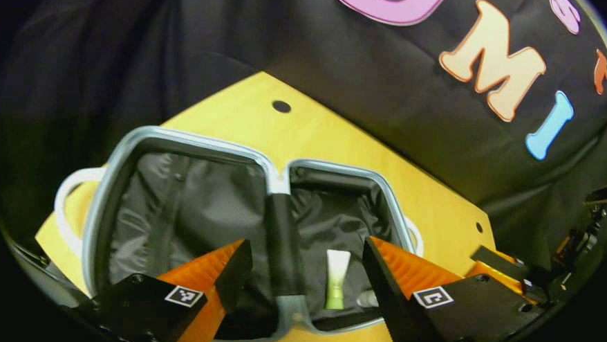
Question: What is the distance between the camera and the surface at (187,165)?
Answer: 29.0 centimeters

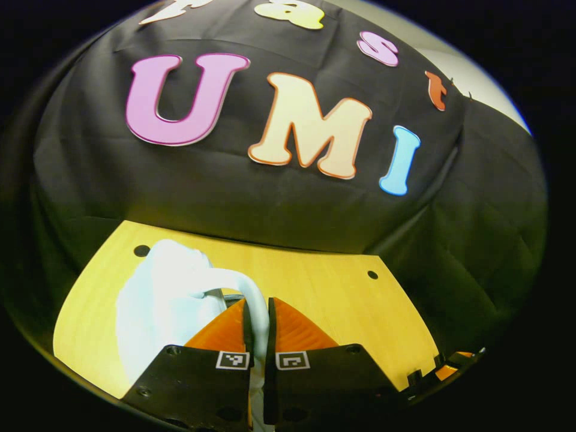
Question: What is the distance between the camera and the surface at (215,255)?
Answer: 54.0 centimeters

